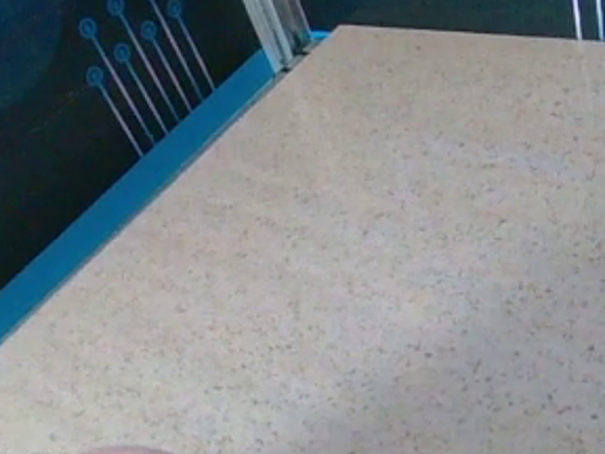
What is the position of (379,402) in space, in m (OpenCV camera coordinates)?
(0.045, 0.104, 0.487)

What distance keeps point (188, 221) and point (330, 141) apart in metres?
0.139

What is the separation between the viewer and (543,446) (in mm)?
432

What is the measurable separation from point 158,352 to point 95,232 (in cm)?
21.4

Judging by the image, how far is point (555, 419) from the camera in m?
0.442

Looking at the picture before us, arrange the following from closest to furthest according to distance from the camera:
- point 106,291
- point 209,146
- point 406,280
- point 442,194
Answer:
point 406,280 → point 442,194 → point 106,291 → point 209,146

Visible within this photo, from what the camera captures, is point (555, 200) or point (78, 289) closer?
point (555, 200)

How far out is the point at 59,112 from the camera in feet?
2.463

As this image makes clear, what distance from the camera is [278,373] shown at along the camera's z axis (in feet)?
1.744

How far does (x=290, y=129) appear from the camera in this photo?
750 millimetres

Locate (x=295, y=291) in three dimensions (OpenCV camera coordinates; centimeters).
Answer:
(-0.6, 4.6, 58.7)

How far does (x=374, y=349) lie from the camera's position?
0.519 meters

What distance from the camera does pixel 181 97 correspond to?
849 millimetres

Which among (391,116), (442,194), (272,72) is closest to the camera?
(442,194)

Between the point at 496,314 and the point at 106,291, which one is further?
the point at 106,291

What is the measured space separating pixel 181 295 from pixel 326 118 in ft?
0.718

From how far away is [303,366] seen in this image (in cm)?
52.9

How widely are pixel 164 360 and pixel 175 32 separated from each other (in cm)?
38.2

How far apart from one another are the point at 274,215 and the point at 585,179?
0.229m

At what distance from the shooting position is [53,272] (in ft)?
2.408

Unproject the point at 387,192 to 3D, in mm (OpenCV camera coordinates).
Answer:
(63, -25, 635)

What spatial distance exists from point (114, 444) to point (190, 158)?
0.335 m
